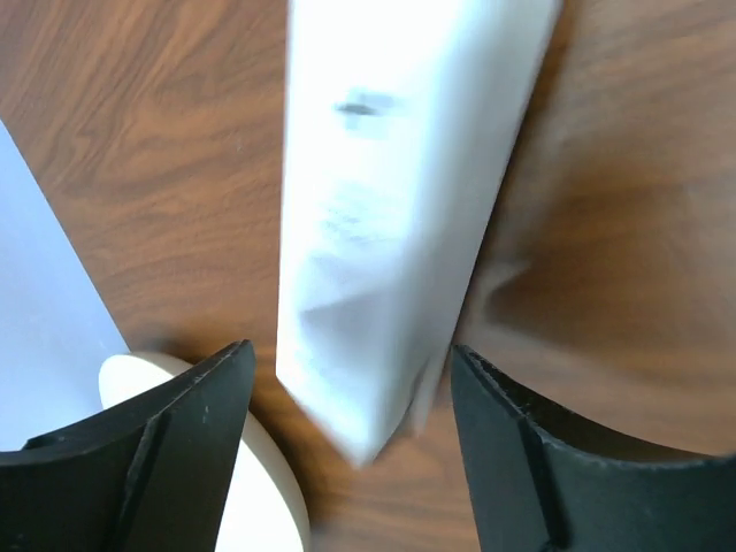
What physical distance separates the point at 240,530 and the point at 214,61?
30.4 centimetres

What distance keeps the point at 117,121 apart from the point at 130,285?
0.115 m

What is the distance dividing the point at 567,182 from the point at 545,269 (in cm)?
2.9

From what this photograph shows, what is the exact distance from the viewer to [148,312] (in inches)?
11.87

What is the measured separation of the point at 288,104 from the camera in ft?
0.551

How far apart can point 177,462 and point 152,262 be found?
8.25 inches

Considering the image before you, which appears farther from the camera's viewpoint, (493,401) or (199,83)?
(199,83)

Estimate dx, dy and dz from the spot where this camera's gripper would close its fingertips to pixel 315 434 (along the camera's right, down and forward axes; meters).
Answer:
(-0.026, 0.063, 0.106)

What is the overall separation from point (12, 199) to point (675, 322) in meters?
0.397

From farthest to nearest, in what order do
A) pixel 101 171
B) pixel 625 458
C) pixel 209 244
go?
pixel 101 171
pixel 209 244
pixel 625 458

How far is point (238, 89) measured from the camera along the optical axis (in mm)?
178

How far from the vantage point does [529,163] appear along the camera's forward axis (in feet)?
0.431

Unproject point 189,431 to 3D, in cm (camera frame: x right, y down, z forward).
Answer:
(-4.0, 3.3, 9.6)

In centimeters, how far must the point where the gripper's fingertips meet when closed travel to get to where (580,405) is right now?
8.2

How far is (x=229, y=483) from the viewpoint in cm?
12.5

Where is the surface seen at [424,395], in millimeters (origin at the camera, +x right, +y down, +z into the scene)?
(21, 49, 192)

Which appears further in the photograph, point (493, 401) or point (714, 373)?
point (714, 373)

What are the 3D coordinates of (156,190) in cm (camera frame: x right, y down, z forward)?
(-11.6, -4.8, 23.7)

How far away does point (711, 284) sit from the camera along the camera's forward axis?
119 millimetres

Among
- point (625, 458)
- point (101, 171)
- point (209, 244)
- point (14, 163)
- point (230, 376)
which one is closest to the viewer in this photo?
point (625, 458)

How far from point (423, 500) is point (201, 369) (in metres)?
0.159

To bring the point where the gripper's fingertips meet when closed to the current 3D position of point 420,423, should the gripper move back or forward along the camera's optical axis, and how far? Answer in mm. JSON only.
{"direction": "forward", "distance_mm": 55}

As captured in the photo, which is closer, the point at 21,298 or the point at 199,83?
the point at 199,83

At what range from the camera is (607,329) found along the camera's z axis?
0.139 meters

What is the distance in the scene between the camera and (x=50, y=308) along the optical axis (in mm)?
329

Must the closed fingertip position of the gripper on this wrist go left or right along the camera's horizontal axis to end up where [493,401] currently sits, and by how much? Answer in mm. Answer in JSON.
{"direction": "right", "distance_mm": 34}

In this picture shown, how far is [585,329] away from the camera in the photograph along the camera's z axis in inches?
5.63
